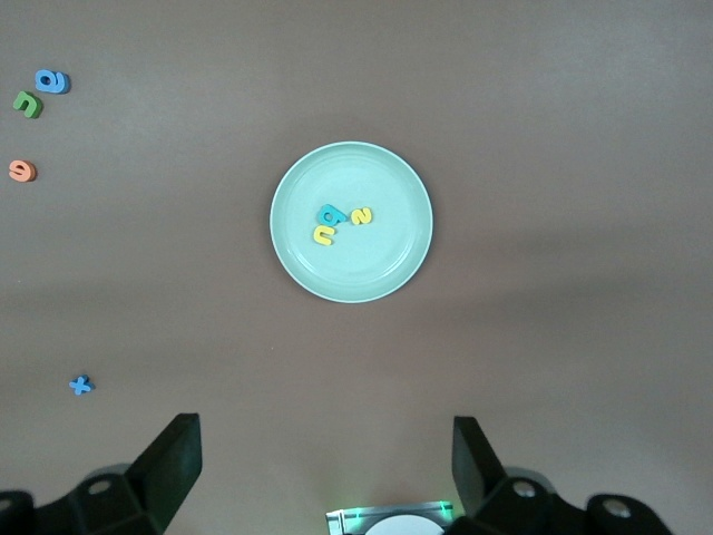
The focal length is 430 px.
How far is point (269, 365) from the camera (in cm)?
60.3
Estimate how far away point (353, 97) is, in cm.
51.0
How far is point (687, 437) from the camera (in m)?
0.632
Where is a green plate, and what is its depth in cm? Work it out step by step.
Pixel: (350, 274)
Edge pixels: (270, 222), (432, 222)
Size in the image = 432 - 270 = 162 px
Real size: about 19.9 cm
Distance = focal length * real size / size in the image = 430 * 19.9 / 162 = 52.8 cm
